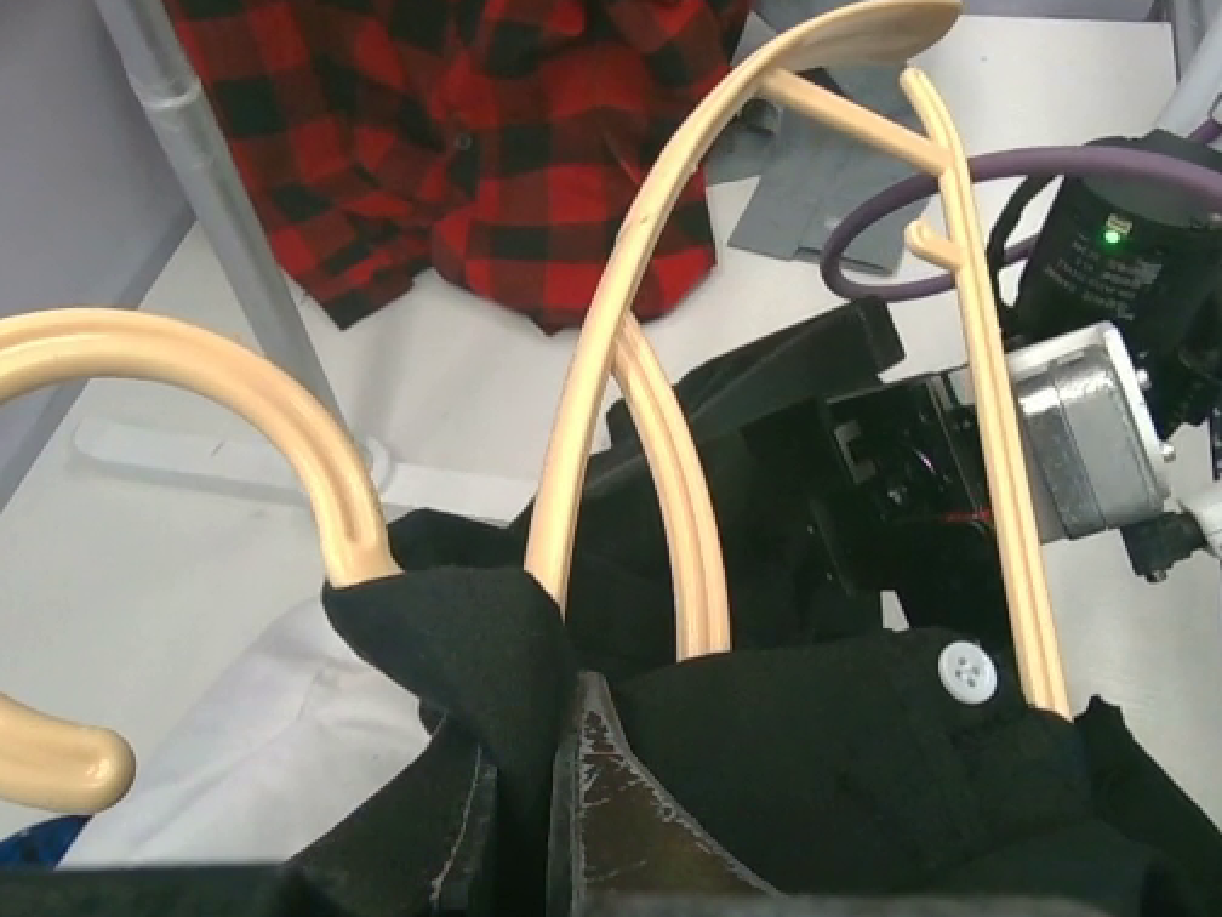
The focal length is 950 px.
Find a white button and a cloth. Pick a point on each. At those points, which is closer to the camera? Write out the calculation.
White button: pixel (966, 670), depth ≈ 16.7 cm
Cloth: pixel (461, 117), depth ≈ 66.0 cm
Depths: 16.7 < 66.0
Closer: white button
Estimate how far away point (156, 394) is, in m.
0.630
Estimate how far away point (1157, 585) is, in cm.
48.0
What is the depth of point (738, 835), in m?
0.140
